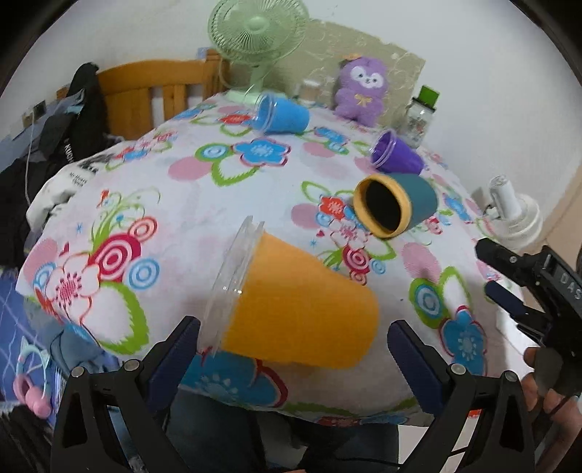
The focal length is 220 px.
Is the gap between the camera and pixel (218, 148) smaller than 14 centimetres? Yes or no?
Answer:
no
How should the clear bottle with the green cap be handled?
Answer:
Grip it gently and keep it upright
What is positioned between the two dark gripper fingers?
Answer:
An orange, many-sided object
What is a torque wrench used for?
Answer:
It is used to tighten nuts and bolts to a set torque.
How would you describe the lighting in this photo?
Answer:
Bright and fairly even
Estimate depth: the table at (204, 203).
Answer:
around 20 centimetres
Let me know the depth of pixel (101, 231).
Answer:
around 15 centimetres
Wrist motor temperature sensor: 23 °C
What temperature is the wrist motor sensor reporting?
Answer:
The wrist motor sensor is reporting 23 °C.
